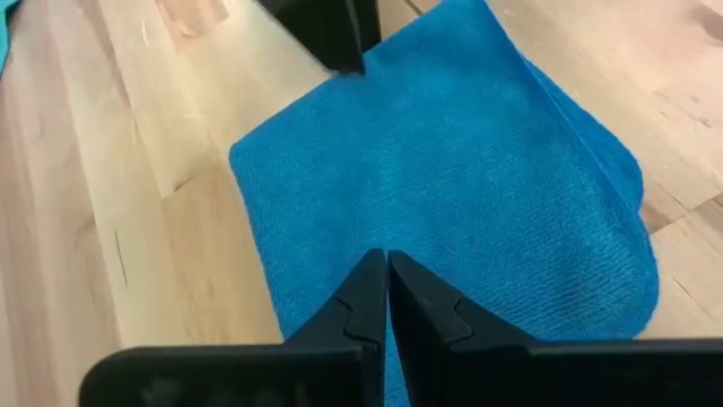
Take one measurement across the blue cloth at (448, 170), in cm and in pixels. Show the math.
Physical size: about 18.3 cm
Opposite edges: (233, 170), (638, 170)
Size in pixels = 638 - 233 = 405 px
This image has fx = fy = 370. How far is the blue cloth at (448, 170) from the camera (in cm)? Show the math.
Depth = focal length * physical size / size in pixels = 370 * 18.3 / 405 = 16.7 cm
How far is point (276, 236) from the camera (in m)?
0.177
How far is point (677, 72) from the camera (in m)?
0.145
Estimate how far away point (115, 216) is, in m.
0.215
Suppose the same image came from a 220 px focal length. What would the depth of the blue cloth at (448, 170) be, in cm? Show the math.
Depth = focal length * physical size / size in pixels = 220 * 18.3 / 405 = 9.9 cm
